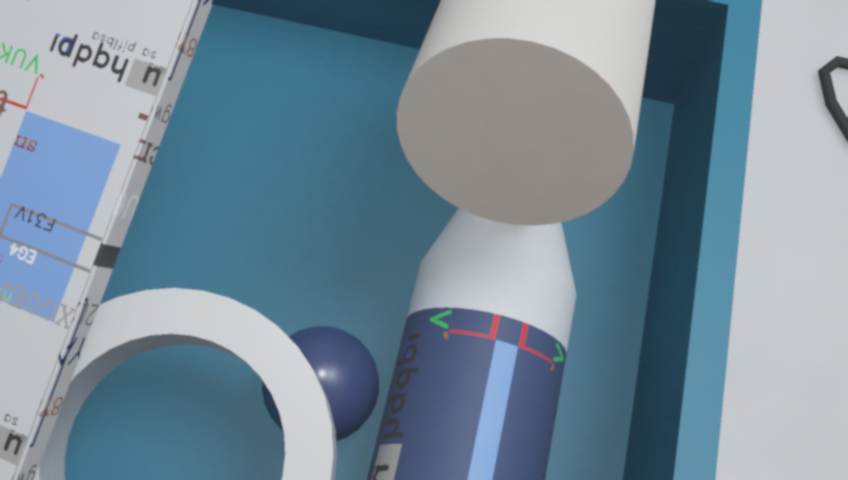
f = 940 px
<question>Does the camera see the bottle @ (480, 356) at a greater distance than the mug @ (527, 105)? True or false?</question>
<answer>true</answer>
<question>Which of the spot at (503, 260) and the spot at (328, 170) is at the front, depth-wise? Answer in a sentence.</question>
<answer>I'd say the spot at (503, 260).</answer>
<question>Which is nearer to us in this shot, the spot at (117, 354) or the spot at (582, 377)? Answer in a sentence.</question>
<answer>The closer one is the spot at (117, 354).</answer>
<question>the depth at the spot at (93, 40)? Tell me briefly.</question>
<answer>Maybe 29 cm.</answer>
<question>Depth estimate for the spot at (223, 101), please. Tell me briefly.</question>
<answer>Somewhere near 42 cm.</answer>
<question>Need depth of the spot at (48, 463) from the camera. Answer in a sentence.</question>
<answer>The depth is 30 cm.</answer>
